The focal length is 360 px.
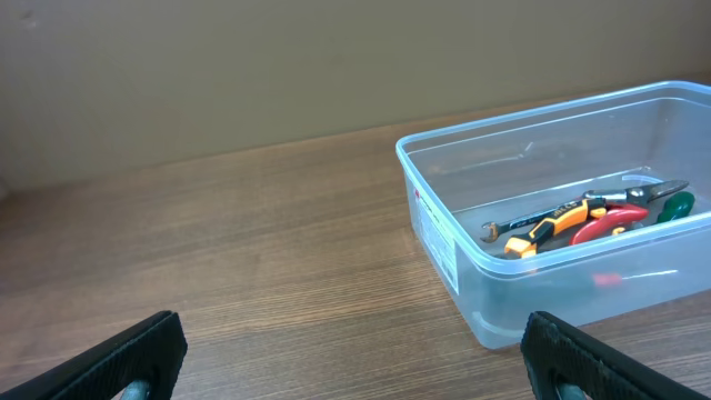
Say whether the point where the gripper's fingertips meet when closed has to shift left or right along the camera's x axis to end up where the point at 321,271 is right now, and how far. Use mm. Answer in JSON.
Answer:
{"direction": "left", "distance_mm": 32}

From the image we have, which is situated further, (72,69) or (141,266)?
(72,69)

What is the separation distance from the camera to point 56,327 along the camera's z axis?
0.338m

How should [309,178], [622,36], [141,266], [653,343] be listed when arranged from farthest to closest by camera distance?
[622,36], [309,178], [141,266], [653,343]

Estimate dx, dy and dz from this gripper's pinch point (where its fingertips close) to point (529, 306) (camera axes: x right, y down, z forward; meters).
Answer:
(0.110, 0.032, 0.131)

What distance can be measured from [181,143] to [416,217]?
17.71 inches

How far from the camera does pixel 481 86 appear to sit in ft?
1.985

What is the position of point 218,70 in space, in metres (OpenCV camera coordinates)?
(-0.209, -0.199, 0.546)

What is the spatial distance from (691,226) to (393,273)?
8.33 inches

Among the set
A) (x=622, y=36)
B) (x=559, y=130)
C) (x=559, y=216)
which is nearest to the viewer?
(x=559, y=216)

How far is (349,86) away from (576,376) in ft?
1.822

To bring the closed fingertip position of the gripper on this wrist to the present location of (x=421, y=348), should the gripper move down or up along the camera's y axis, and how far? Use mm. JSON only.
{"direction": "down", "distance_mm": 77}

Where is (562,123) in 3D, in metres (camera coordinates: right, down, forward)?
(0.208, -0.078, 0.361)

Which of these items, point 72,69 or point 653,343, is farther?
point 72,69

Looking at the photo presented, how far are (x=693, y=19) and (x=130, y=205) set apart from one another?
925 millimetres

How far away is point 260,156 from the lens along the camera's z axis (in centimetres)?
58.9

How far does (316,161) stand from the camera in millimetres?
543

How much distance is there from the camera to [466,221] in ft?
1.256

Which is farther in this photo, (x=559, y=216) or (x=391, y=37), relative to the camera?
(x=391, y=37)

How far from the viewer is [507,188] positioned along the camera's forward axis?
0.391 m

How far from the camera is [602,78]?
2.036ft

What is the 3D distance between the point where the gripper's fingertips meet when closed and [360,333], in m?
0.205

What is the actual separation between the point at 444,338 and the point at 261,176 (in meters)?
0.358

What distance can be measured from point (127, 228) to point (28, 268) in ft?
0.359

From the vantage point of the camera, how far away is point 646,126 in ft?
1.244

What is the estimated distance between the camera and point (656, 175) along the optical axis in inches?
15.86

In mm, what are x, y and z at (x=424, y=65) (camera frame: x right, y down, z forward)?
(110, -217, 574)
